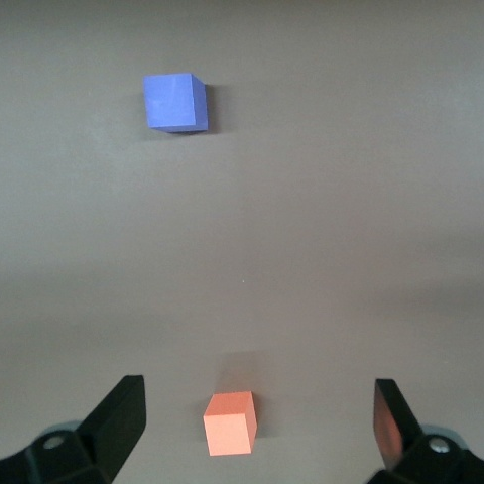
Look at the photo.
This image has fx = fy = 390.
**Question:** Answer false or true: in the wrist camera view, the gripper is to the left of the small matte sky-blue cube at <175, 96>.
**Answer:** false

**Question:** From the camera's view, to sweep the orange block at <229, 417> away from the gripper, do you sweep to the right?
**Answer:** no

